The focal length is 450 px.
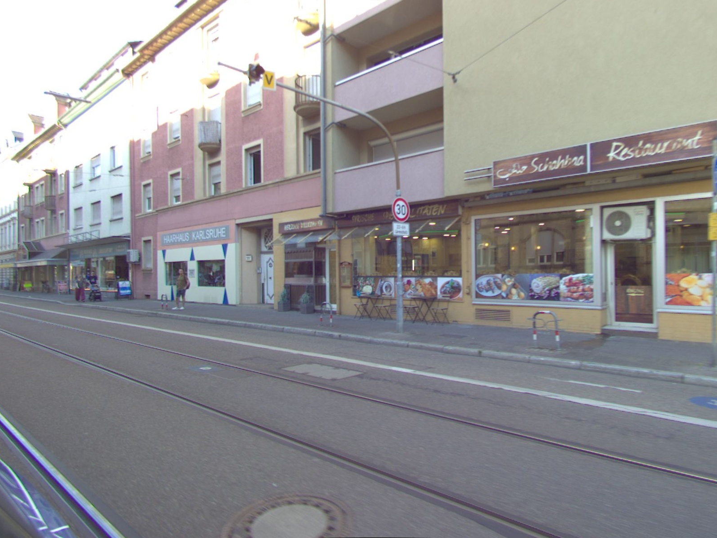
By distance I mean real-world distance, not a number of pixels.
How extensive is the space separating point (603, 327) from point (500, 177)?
154 inches

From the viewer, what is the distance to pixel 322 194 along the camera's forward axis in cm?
1466

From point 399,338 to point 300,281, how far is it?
23.5 ft

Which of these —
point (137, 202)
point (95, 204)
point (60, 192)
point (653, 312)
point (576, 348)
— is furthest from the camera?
point (60, 192)

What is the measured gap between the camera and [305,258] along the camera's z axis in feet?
54.2

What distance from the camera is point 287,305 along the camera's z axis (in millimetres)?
17006

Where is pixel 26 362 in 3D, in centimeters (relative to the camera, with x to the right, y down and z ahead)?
(-582, 159, 814)

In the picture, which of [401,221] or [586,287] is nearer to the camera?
[586,287]

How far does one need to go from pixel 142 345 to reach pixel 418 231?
7.10m

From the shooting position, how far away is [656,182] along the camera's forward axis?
885 cm

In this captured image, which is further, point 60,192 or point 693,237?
point 60,192

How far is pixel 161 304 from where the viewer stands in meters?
23.3

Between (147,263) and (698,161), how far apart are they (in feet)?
87.9

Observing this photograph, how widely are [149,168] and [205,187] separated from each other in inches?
260

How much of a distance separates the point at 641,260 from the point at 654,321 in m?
5.51

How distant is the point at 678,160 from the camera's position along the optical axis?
7945 millimetres

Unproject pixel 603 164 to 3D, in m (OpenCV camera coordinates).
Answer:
(4.84, -2.00, 8.61)

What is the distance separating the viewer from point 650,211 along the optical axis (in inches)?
356

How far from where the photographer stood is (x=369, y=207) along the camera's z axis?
13.4m

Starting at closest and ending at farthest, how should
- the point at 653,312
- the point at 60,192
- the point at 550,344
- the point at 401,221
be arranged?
the point at 550,344
the point at 653,312
the point at 401,221
the point at 60,192

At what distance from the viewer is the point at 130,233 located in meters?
27.7

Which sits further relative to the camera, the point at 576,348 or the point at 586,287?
the point at 586,287

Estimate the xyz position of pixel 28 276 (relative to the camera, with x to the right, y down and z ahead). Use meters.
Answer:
(-33.35, 0.74, 46.77)
